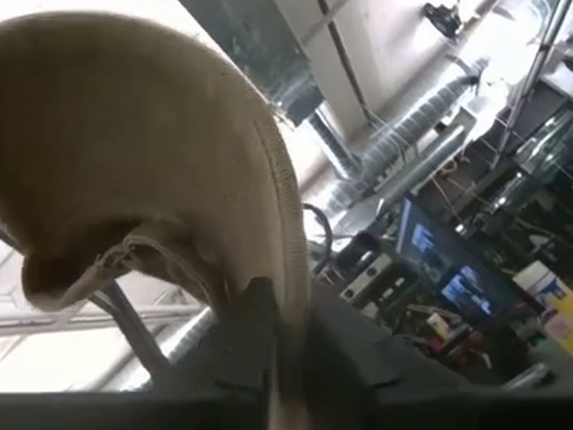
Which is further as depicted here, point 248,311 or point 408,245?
point 408,245

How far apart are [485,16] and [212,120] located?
16.523 feet

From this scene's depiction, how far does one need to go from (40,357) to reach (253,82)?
2964 mm

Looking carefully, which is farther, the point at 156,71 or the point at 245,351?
the point at 156,71

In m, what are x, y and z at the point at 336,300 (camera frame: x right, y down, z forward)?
(0.009, 0.017, 0.091)

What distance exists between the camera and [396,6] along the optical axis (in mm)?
3570

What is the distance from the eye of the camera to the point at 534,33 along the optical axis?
15.438 feet

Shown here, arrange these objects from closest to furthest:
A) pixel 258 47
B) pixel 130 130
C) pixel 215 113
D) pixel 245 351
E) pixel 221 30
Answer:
pixel 245 351
pixel 215 113
pixel 130 130
pixel 221 30
pixel 258 47

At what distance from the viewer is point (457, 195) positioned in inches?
218.93

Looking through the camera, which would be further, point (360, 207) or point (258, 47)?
point (360, 207)

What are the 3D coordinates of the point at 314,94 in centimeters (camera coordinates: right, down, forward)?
(18.1, -81.6, 313.1)

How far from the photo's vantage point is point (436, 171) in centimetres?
543.1

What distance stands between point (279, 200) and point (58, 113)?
9.4 centimetres

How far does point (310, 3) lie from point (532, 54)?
10.444ft

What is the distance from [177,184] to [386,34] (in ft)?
13.033

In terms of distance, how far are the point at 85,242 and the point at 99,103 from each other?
0.067 metres

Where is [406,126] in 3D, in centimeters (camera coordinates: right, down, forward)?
(119.9, -89.6, 478.9)

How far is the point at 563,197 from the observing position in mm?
5375

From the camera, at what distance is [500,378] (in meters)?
1.327

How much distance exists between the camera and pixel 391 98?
467.6 centimetres

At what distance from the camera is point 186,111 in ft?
0.421

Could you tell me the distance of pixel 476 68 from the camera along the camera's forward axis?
15.760 ft

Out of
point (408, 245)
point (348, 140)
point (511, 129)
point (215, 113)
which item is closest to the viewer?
point (215, 113)
